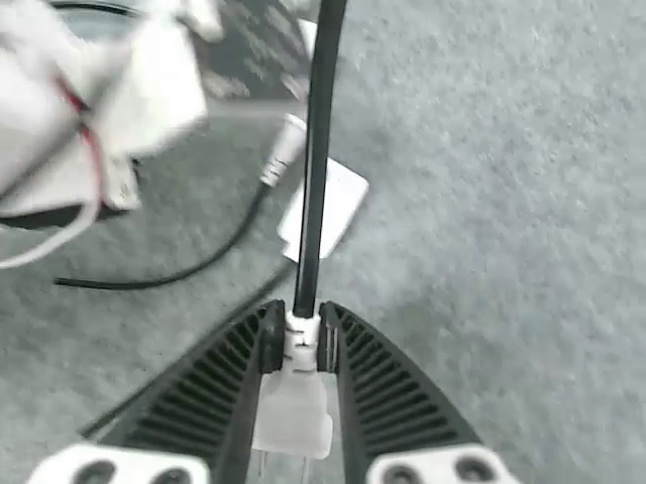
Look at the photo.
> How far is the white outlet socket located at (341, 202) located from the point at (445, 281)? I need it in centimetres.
7.9
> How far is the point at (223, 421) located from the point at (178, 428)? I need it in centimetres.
0.8
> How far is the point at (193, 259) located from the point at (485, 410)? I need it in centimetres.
18.7
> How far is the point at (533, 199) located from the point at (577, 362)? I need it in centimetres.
10.6
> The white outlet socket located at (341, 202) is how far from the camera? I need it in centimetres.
27.5
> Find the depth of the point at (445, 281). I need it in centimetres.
27.7
